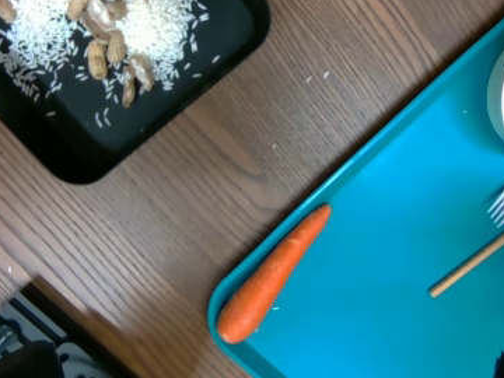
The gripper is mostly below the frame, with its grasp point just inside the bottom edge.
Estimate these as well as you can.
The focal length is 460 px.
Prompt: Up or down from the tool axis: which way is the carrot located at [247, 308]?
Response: For pointing at the carrot located at [247, 308], the required vertical shift in the end effector's frame is down.

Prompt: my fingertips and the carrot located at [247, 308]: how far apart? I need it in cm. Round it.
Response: 27 centimeters, roughly.

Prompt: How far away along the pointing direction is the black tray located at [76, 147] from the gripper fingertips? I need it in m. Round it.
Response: 0.26 meters or so.

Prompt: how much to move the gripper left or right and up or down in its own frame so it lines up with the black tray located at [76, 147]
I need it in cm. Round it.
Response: Move 15 centimeters to the left and 4 centimeters down.

